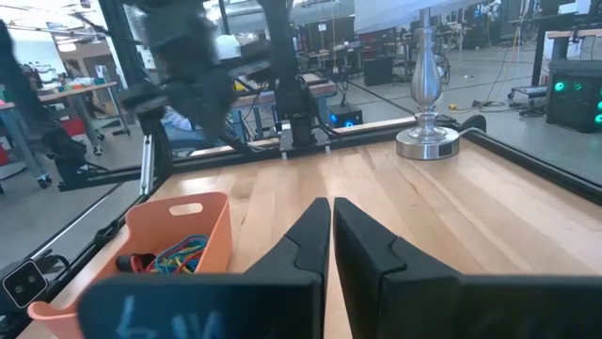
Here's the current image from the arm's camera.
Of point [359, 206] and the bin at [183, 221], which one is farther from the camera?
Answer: point [359, 206]
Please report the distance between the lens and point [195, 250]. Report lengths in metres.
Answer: 0.377m
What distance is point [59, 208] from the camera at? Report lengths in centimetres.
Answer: 250.6cm
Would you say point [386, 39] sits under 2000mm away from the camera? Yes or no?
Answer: no
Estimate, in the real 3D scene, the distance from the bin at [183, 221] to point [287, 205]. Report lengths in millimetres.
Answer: 181mm
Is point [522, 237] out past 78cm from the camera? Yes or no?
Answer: no
